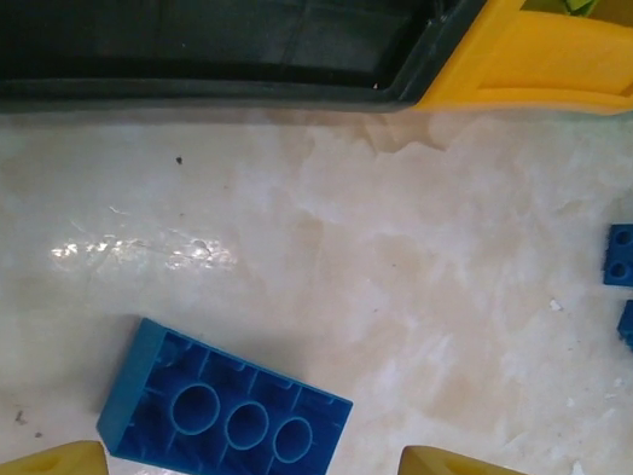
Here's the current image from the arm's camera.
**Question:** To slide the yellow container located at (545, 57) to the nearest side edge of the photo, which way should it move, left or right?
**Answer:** right

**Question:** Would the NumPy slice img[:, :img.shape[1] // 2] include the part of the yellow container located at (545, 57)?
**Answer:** no

